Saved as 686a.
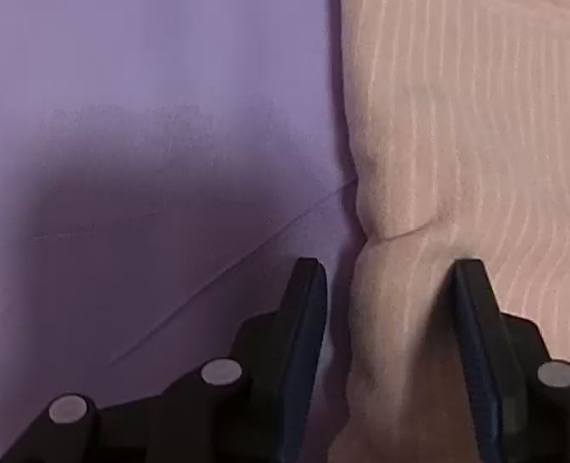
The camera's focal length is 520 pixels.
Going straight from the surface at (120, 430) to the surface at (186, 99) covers 9.1 cm.
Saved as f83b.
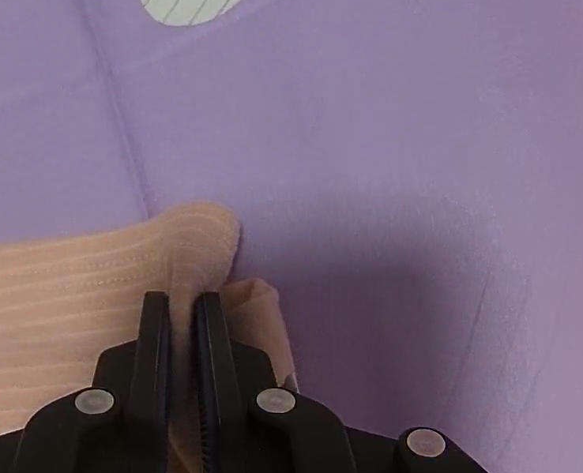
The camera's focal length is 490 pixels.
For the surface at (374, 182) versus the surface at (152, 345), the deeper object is the surface at (374, 182).
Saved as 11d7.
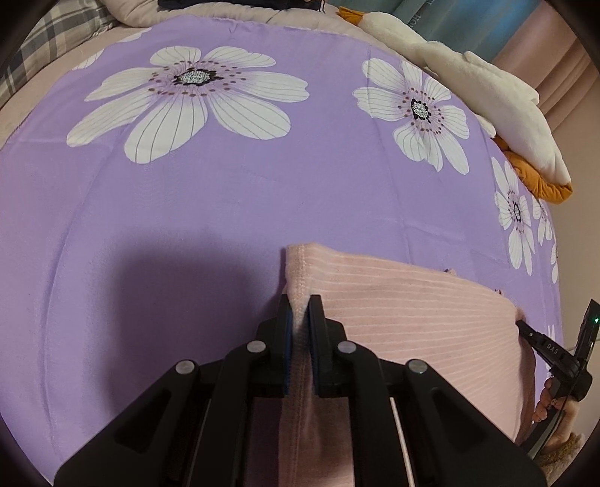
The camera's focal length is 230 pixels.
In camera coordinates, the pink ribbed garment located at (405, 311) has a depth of 13.6 cm.
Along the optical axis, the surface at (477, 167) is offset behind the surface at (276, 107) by 10.1 cm.
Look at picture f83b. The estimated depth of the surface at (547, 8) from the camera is 15.3 cm.
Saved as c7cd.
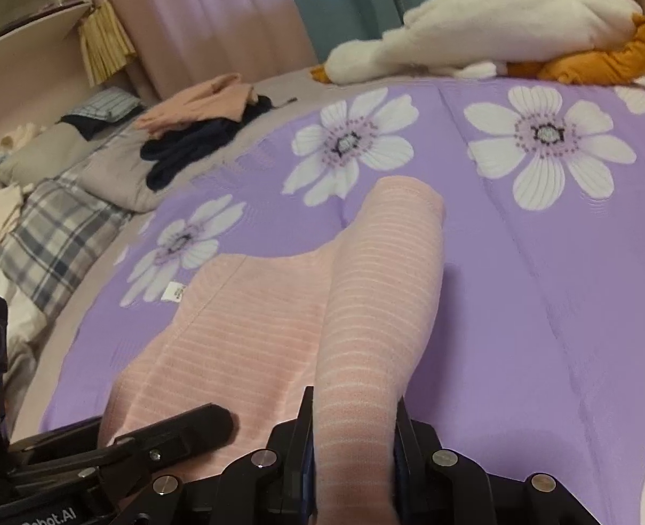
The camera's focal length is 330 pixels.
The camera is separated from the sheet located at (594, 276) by 19.8 cm.
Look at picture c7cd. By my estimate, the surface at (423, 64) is 59.7 cm from the camera.
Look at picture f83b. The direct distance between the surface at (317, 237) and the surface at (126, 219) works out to 5.3 cm.
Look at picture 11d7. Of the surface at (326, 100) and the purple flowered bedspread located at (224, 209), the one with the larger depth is the surface at (326, 100).
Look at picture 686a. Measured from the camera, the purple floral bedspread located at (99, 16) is 14.0 cm away.
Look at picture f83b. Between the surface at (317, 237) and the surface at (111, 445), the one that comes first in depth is the surface at (111, 445).
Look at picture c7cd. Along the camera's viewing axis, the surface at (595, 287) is 19.2 cm out.
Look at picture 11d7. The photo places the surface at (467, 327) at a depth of 15.3 cm.
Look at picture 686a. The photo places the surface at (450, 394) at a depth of 11.1 cm.
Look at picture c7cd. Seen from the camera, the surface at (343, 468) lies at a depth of 7.6 cm.
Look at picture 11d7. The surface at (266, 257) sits 12.5 cm from the camera.
